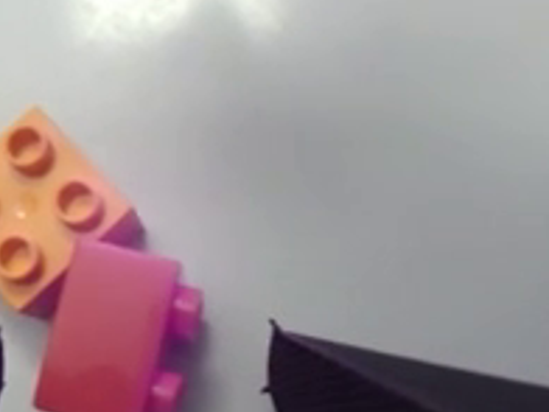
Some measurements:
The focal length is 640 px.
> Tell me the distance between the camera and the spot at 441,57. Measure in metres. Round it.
0.16
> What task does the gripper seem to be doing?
It seems to be getting ready to pick up toy bricks.
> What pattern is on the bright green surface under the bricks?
The surface is plain grey, not green
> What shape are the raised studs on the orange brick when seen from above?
Round, with hollow centres
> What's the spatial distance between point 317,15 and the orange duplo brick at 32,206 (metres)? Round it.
0.09
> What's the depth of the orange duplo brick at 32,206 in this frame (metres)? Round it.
0.12
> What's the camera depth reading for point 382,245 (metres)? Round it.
0.14
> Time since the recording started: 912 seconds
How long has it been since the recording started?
912 seconds
